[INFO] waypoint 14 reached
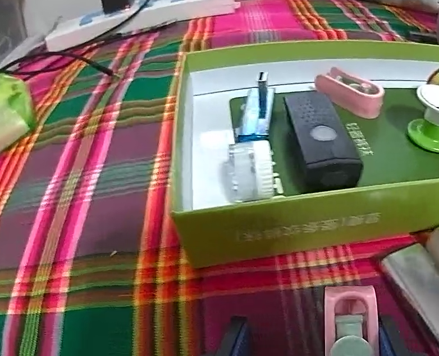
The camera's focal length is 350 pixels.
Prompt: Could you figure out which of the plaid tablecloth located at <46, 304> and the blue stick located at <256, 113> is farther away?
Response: the blue stick

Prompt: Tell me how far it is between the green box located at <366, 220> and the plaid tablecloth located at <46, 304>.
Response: roughly 14.9 centimetres

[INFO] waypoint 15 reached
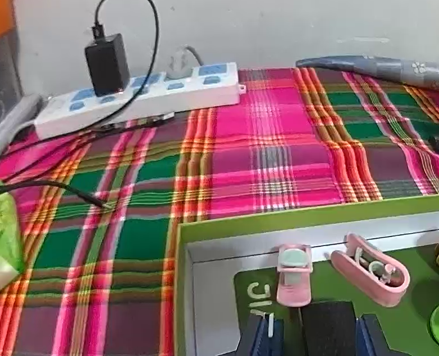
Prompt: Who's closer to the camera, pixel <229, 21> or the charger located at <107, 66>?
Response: the charger located at <107, 66>

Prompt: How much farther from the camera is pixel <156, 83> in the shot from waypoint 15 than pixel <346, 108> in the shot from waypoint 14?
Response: 18.6 centimetres

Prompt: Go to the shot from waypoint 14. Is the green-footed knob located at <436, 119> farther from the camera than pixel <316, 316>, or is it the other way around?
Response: the green-footed knob located at <436, 119>

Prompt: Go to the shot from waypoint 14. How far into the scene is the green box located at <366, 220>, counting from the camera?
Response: roughly 12.7 centimetres

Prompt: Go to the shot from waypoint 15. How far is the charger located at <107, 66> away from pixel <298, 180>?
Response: roughly 25.6 centimetres

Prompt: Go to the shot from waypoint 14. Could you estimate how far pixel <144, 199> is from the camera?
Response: roughly 17.9 centimetres

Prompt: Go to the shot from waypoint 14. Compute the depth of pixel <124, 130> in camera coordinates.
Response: roughly 23.0 centimetres

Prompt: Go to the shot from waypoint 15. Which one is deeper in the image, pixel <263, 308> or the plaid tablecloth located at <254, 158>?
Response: the plaid tablecloth located at <254, 158>

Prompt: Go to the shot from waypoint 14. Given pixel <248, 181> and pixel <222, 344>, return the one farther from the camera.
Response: pixel <248, 181>

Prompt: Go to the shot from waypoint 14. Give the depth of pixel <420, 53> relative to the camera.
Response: roughly 22.1 centimetres

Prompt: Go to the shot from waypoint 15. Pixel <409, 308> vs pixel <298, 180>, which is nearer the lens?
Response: pixel <409, 308>

